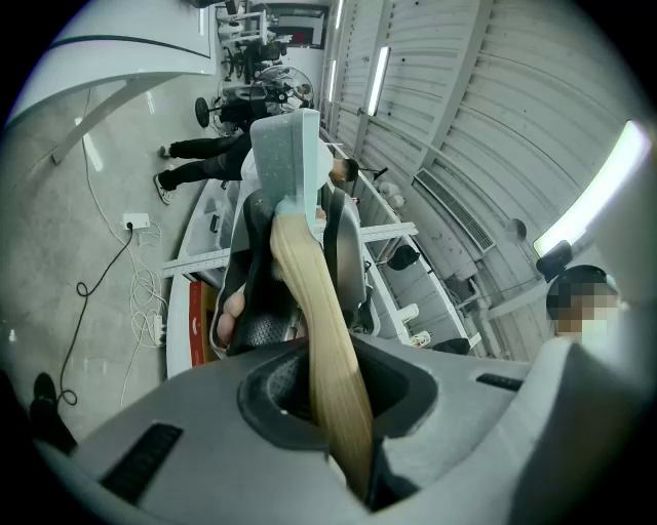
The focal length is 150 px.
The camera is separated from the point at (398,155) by 2206 mm.
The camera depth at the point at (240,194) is 1186 mm.
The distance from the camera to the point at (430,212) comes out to 1606 mm.
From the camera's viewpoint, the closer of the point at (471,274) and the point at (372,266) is the point at (372,266).
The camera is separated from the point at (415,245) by 1108 mm.
